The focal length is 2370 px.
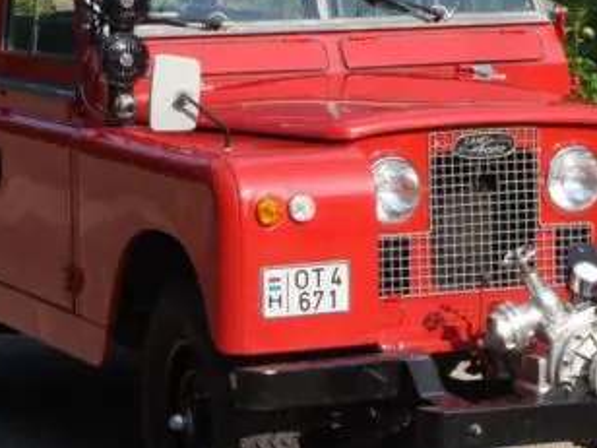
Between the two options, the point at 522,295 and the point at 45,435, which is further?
the point at 45,435

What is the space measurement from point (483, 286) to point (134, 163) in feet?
3.73

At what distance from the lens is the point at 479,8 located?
8445 millimetres

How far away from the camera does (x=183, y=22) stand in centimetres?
800

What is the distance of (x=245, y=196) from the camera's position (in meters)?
6.62

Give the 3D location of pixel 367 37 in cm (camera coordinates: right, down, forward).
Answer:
(24, -64, 818)

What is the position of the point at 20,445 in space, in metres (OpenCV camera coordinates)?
(-1.05, 0.84, 9.01)

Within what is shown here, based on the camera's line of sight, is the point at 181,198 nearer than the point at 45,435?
Yes

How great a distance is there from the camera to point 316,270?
22.0ft

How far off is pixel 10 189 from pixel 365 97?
1491 mm

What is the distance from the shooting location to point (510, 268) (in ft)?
23.5

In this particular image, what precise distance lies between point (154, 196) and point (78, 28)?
115 cm

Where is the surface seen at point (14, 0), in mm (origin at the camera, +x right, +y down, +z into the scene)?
(-1045, -820, 8701)

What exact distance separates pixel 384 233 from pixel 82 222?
4.16 ft

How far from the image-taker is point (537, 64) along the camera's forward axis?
8.36 metres

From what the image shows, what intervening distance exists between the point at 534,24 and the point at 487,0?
0.61ft

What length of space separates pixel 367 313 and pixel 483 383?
518mm

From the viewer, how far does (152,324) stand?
732 cm

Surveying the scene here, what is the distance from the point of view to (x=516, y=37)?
8408 millimetres

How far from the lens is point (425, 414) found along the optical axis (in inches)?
261

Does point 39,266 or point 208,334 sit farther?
point 39,266
